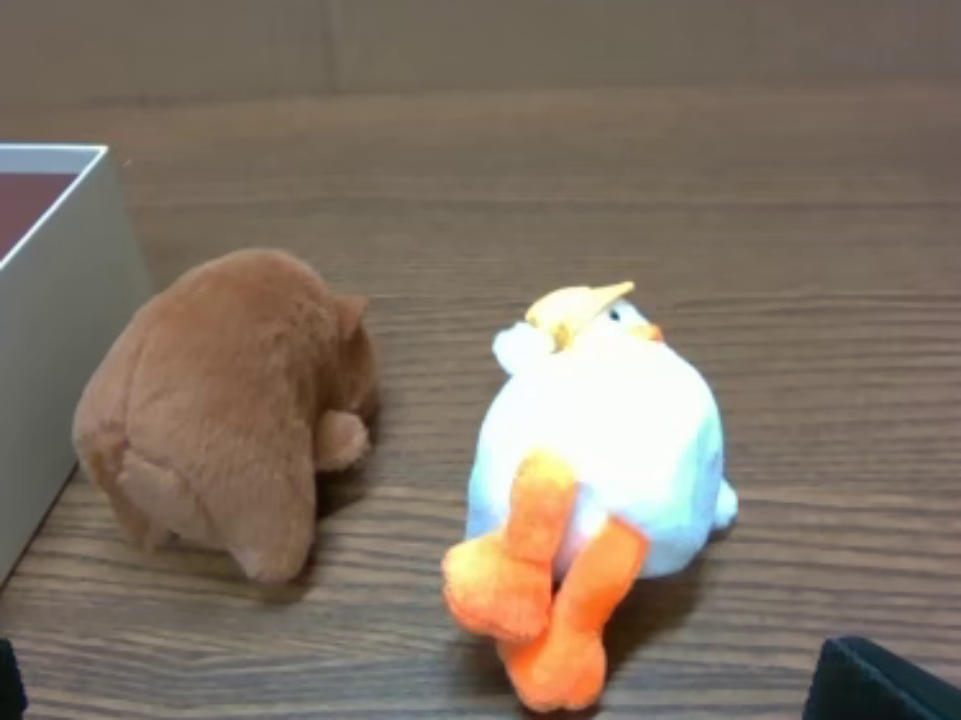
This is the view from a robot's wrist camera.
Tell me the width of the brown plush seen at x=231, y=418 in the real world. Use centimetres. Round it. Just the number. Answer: 9
